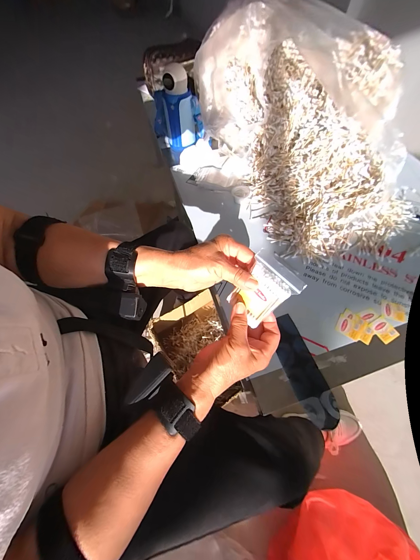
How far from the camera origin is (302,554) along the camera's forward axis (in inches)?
18.23

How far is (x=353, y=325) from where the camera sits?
0.42 m

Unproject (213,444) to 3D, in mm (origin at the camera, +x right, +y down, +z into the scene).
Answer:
(6, 262, 337)

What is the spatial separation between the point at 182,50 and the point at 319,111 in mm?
603

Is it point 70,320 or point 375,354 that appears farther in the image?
point 375,354

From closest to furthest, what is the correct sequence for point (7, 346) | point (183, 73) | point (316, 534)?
point (7, 346) → point (316, 534) → point (183, 73)

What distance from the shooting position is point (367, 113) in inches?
23.74

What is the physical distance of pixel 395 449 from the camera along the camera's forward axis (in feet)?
2.27

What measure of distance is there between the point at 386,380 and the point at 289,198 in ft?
2.49

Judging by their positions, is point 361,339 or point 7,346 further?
point 361,339

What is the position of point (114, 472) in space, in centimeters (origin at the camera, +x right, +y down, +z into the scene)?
(-8.8, 17.7, 19.4)

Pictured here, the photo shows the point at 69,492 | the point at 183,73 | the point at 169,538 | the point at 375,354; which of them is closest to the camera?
the point at 69,492

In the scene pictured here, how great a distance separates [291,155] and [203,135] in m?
0.29

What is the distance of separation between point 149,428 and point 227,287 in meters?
0.31

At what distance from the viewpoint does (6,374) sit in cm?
13.6

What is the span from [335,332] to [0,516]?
0.47 metres

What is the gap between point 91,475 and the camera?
0.20 metres

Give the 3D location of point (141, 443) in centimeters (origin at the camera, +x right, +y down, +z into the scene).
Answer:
(-6.8, 16.2, 20.9)

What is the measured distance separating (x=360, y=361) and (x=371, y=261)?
0.792ft

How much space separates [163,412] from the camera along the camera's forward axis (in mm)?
222

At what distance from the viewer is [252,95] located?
2.092 ft

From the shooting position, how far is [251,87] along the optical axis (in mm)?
630

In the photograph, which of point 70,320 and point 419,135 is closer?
point 70,320
